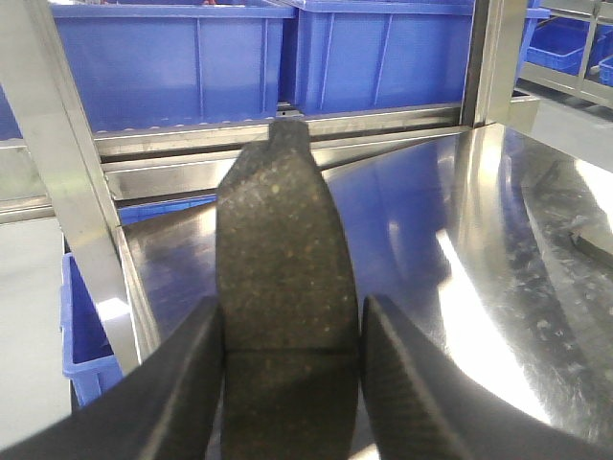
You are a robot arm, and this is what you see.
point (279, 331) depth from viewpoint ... 11.7 centimetres.
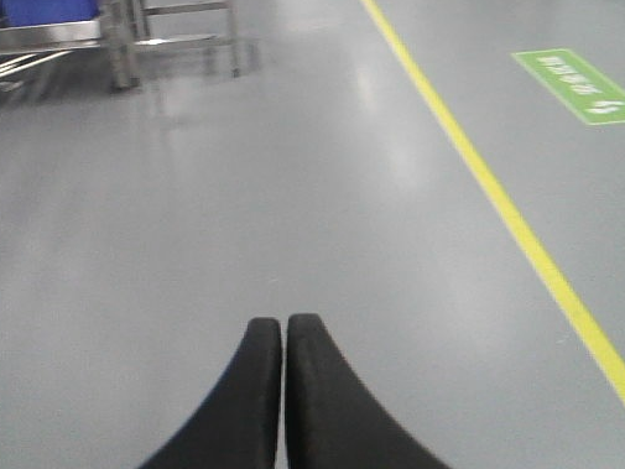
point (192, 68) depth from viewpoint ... 290.6 centimetres.
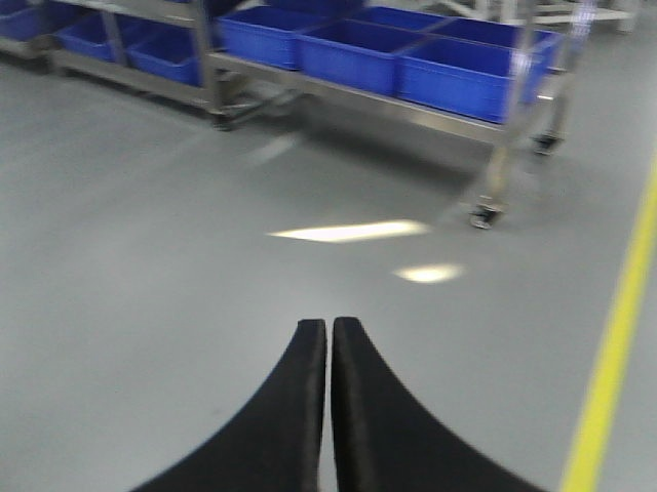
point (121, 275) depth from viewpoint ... 178.5 centimetres.
